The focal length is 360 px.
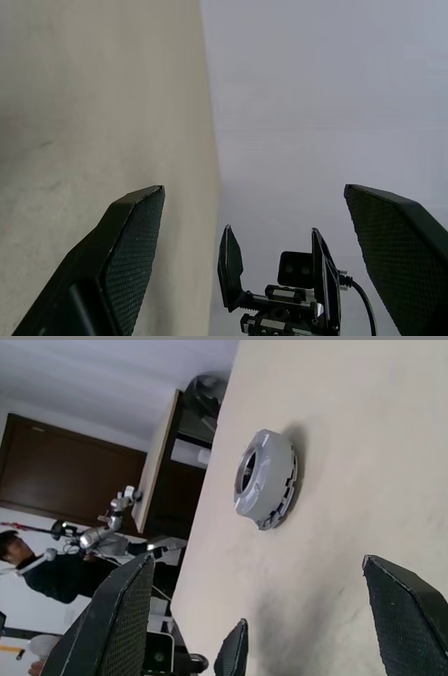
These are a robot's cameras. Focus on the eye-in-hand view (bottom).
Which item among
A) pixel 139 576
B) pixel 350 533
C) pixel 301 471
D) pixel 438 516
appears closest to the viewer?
pixel 139 576

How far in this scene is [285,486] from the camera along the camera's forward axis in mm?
338

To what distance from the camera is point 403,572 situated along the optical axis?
89 millimetres

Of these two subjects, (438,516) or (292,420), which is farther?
(292,420)

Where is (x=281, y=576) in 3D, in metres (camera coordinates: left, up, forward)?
(-0.052, -0.061, 0.321)

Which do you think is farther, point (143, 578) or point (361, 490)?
point (361, 490)

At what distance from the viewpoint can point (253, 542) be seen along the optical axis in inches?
15.87

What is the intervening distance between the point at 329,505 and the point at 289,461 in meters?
0.08

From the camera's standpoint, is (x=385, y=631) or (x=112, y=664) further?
(x=385, y=631)

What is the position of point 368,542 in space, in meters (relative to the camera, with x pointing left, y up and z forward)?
(-0.093, -0.022, 0.228)

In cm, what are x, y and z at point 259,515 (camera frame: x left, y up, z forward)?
(-3.6, -0.8, 35.6)

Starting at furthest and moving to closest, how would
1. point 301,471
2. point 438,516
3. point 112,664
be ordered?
point 301,471 → point 438,516 → point 112,664

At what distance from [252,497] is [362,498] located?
12.2cm

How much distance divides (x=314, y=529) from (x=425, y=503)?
10.4 centimetres

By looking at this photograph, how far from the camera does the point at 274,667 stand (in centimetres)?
29.3

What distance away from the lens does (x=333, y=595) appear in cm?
24.6

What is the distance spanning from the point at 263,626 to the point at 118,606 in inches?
10.78

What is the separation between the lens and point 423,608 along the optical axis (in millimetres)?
75

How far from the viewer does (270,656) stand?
30.1 centimetres

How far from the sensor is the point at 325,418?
0.32m

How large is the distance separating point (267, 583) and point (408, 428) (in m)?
0.19

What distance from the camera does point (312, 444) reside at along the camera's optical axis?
1.078 feet

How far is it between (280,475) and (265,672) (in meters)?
0.17
